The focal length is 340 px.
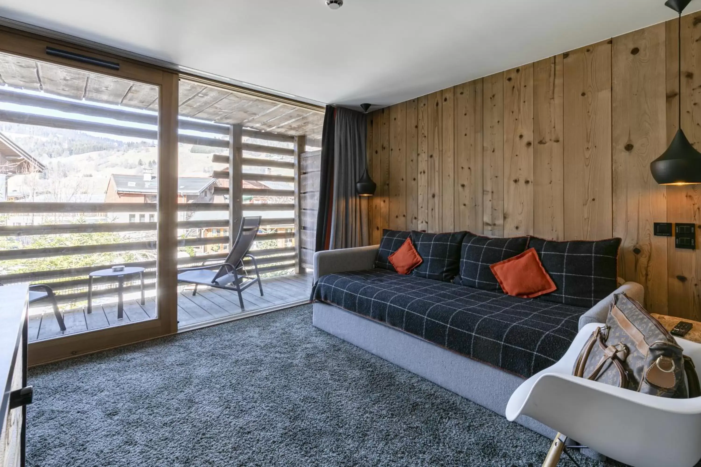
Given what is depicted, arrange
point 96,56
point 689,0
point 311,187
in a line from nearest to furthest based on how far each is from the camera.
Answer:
point 689,0, point 96,56, point 311,187

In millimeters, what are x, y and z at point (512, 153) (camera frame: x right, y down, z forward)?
(1395, -689, 2910)

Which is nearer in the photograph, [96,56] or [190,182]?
[96,56]

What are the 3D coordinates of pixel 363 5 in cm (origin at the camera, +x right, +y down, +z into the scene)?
(8, -137, 203)

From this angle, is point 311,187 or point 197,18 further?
point 311,187

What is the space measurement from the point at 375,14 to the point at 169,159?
6.56ft

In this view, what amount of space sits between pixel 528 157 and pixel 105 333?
370 centimetres

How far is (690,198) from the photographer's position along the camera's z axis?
6.84ft

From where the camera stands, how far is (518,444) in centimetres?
160

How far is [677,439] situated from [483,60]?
8.89ft

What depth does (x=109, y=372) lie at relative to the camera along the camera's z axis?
7.50ft

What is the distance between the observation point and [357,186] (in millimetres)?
3922

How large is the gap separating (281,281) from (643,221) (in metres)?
4.13

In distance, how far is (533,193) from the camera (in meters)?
2.79

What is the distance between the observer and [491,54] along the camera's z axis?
265 centimetres

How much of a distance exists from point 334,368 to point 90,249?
7.00ft

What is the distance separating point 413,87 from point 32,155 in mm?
3176

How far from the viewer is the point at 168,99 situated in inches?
113

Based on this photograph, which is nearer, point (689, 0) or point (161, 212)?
point (689, 0)

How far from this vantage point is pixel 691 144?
6.81 ft

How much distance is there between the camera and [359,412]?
1842mm

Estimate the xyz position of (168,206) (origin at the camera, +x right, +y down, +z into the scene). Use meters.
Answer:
(-1.56, -0.23, 2.88)

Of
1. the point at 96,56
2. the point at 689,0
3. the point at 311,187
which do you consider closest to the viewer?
the point at 689,0
